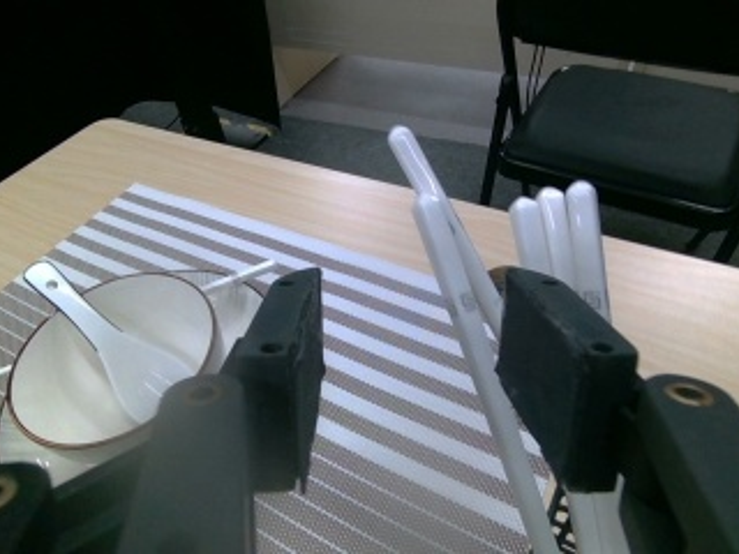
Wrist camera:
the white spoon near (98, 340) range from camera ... 303 millimeters.
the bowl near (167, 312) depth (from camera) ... 321 millimeters.
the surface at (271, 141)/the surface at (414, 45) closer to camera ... The surface at (414, 45).
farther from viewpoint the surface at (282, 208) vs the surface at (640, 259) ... The surface at (282, 208).
